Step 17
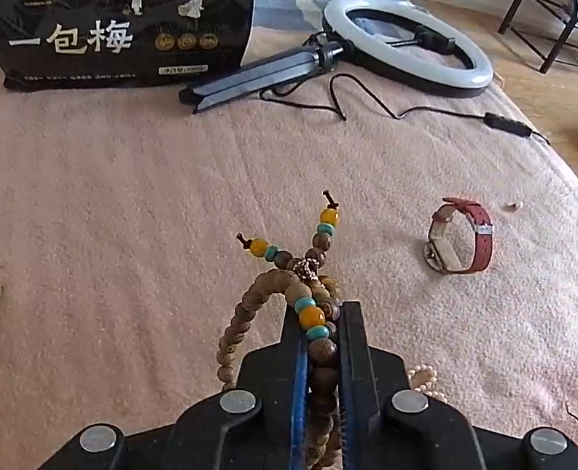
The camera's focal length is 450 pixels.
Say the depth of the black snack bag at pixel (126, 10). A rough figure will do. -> 33cm
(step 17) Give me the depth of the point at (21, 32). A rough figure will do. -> 30cm
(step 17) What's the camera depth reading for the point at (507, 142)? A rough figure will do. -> 48cm
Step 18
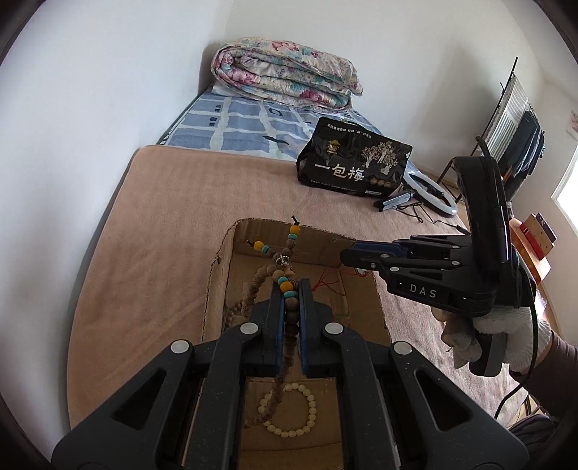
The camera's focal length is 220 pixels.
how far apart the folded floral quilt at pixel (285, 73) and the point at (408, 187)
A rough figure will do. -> 73cm
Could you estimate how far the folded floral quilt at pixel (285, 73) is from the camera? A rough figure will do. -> 84cm
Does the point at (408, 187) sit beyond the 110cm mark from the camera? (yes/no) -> no
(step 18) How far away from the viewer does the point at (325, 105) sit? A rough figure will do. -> 99cm
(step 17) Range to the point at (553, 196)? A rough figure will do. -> 44cm
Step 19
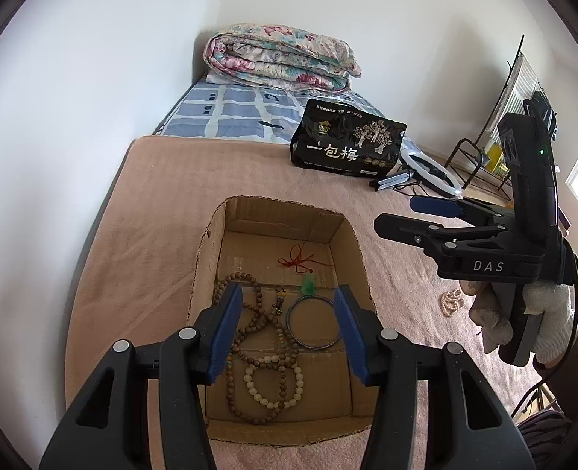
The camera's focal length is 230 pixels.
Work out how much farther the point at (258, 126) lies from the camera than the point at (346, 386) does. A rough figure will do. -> 37cm
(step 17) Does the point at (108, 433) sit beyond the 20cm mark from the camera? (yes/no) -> no
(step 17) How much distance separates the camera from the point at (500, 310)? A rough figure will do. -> 32cm
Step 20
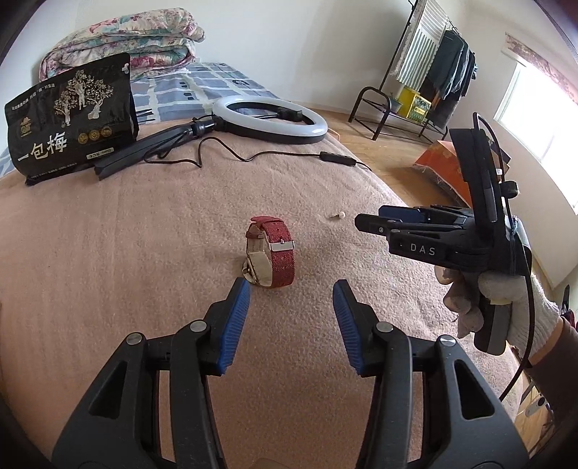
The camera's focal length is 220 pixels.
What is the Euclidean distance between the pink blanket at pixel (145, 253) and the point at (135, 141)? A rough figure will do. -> 19cm
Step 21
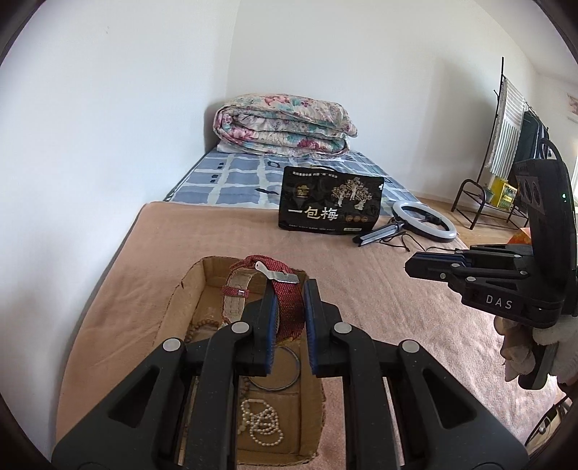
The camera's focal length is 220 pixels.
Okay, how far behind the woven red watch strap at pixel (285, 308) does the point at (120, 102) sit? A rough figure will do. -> 19cm
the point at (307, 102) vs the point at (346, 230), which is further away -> the point at (307, 102)
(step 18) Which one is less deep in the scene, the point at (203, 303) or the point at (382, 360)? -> the point at (382, 360)
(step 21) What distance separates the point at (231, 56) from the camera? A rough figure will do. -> 114cm
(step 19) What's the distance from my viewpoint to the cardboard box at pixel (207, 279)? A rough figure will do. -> 23cm
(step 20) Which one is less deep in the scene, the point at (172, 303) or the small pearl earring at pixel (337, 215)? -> the point at (172, 303)
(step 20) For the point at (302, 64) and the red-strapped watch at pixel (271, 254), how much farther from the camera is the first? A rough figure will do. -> 120cm
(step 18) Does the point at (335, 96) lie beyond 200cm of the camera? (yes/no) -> no
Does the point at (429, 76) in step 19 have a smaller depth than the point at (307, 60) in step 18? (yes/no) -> no
